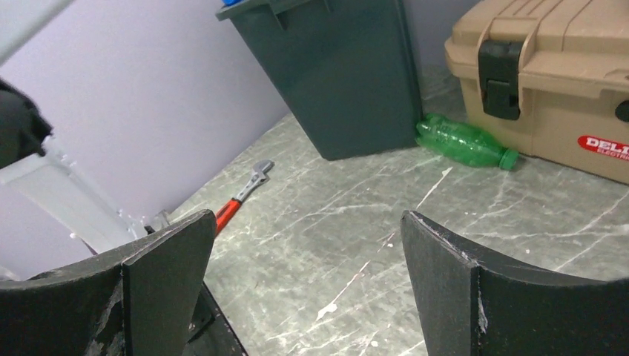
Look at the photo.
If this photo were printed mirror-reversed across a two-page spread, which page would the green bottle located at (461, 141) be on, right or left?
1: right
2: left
2
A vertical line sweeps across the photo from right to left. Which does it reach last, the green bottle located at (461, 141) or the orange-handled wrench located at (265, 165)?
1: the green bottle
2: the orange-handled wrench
2
